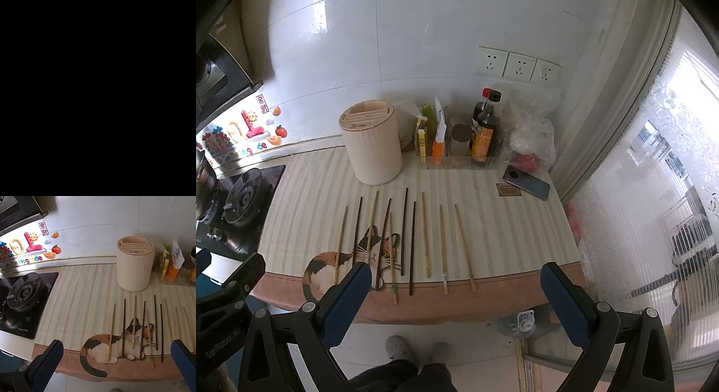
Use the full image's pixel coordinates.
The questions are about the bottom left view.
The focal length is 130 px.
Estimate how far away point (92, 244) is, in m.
0.63
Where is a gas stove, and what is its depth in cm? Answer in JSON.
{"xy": [23, 294], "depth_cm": 60.1}
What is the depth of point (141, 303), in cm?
56.5
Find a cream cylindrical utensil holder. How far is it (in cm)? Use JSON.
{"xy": [134, 264], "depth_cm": 46.1}
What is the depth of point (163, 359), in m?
0.42
